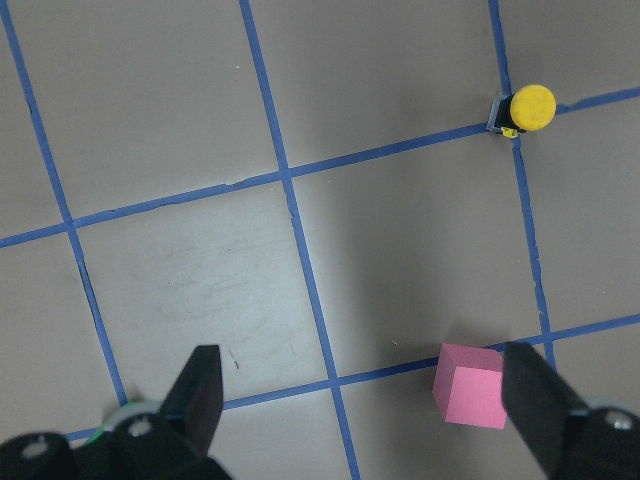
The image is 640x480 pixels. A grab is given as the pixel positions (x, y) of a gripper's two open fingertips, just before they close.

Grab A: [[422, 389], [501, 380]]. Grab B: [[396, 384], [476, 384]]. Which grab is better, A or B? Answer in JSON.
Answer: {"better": "A", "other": "finger_hits_object"}

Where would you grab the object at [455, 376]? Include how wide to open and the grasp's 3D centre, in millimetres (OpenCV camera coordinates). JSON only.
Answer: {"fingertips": [[431, 378], [499, 387]], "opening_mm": 71, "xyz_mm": [143, 150, 485]}

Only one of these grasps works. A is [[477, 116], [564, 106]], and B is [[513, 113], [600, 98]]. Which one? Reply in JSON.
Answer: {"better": "A", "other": "finger_hits_object"}

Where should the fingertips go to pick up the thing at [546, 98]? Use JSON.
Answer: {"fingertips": [[513, 79], [527, 143]]}

